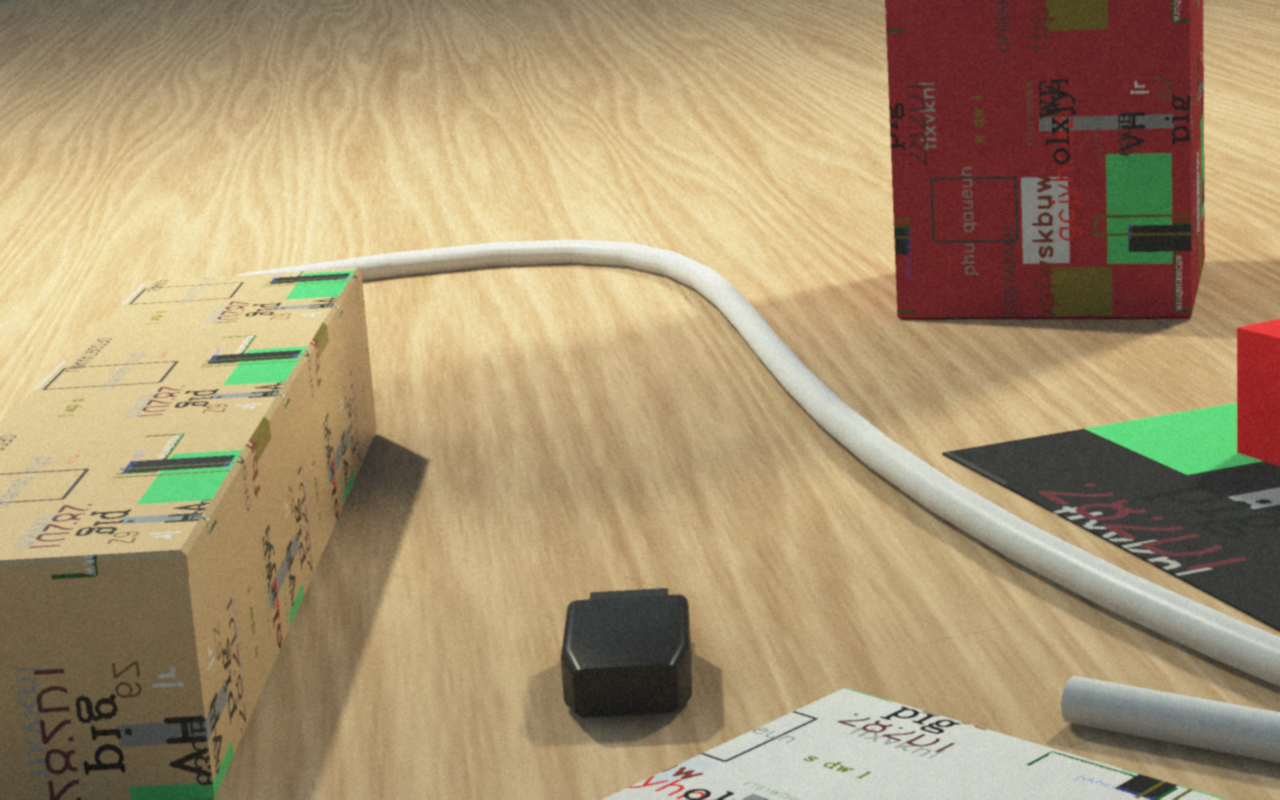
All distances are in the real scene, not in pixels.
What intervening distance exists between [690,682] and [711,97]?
0.676 meters

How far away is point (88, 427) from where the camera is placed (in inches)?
15.21

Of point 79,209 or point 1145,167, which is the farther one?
point 79,209

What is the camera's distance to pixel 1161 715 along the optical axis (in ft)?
1.063

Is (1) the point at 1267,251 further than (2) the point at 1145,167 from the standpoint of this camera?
Yes

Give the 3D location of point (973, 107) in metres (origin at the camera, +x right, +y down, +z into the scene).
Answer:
(0.079, -0.069, 0.565)

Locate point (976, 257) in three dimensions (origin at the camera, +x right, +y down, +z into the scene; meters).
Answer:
(0.081, -0.034, 0.574)

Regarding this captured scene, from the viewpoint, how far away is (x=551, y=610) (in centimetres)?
39.6

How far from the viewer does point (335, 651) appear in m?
0.383

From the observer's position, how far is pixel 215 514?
34.0cm

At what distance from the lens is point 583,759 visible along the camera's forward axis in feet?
1.098

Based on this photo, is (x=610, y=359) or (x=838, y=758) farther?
(x=610, y=359)

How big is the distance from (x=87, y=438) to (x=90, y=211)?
461 mm

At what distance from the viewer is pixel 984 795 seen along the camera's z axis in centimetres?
29.3

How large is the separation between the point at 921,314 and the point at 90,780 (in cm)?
30.1

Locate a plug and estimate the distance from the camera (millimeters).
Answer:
[627, 653], 348 millimeters

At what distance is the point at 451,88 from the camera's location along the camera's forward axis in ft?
3.592

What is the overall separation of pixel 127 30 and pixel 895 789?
127.9cm
